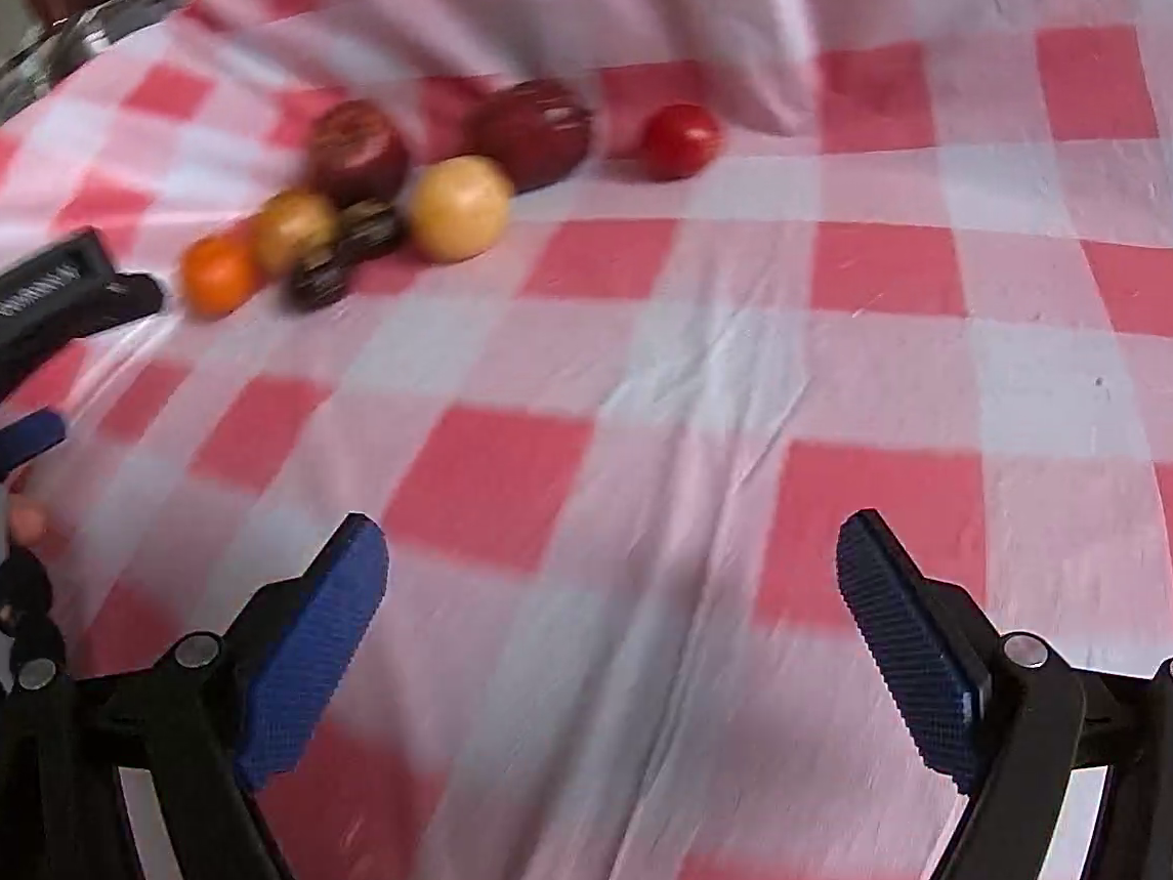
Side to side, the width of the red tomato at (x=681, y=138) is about 0.037 m.
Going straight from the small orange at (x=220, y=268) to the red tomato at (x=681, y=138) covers 0.243 m.
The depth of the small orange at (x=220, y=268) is 0.284 m.
